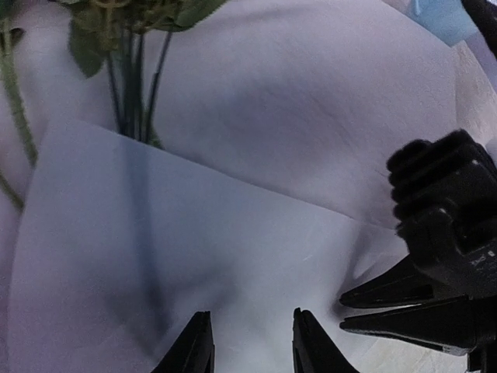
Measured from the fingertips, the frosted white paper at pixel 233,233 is 0.06 m away.
